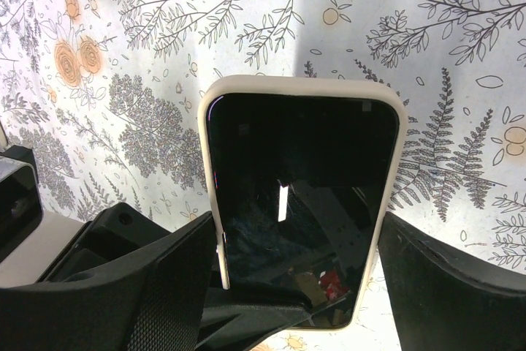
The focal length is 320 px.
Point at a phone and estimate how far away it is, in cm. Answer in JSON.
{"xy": [302, 135], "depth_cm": 11.3}
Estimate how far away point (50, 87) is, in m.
0.317
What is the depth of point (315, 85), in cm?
10.4
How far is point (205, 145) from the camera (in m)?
0.117
